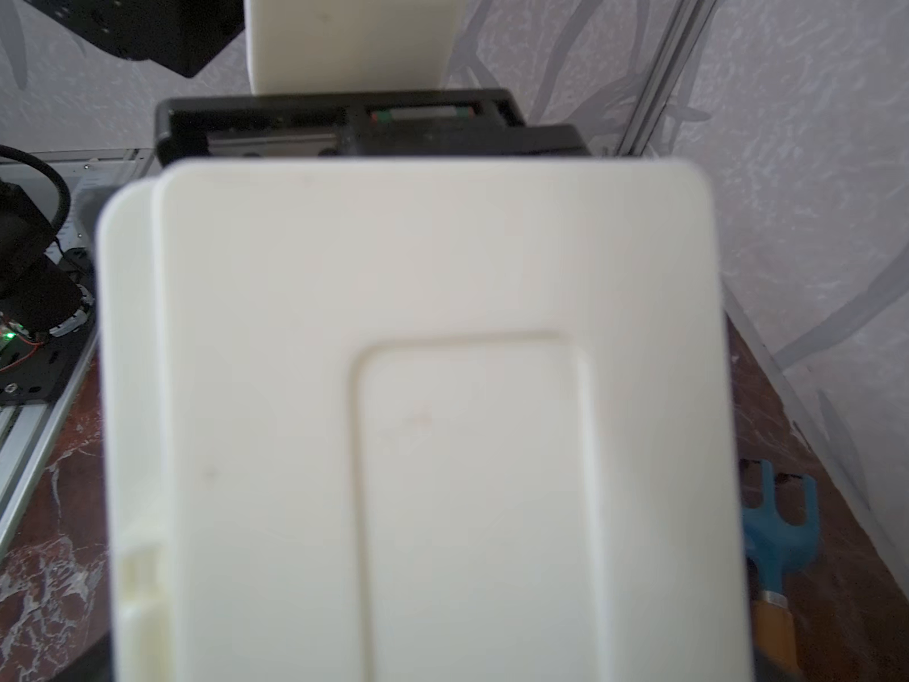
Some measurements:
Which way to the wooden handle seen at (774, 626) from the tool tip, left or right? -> right
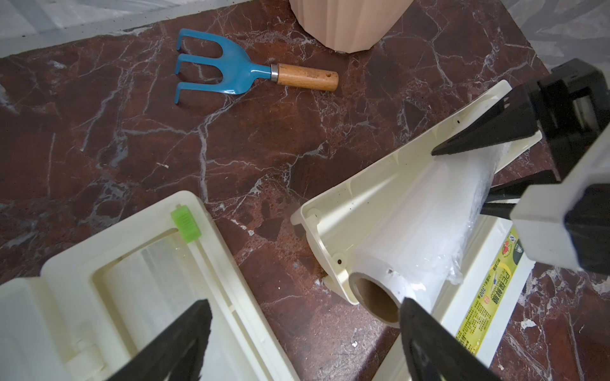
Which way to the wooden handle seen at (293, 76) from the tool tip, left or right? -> left
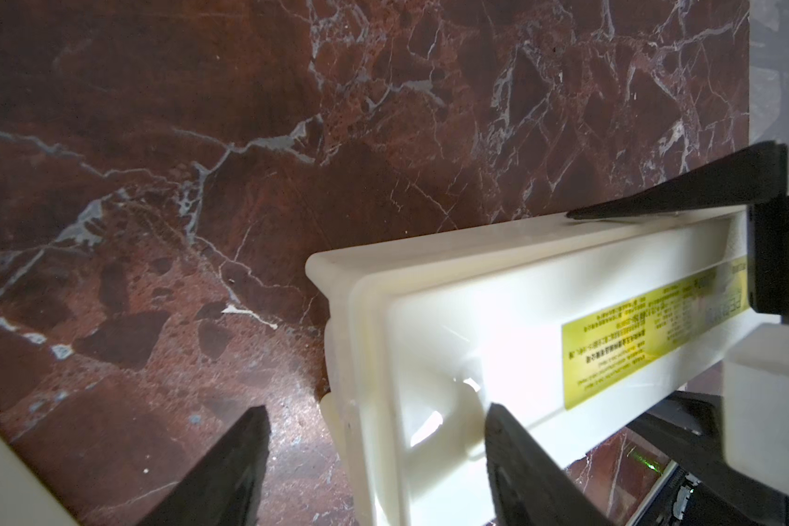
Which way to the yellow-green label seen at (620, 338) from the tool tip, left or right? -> right
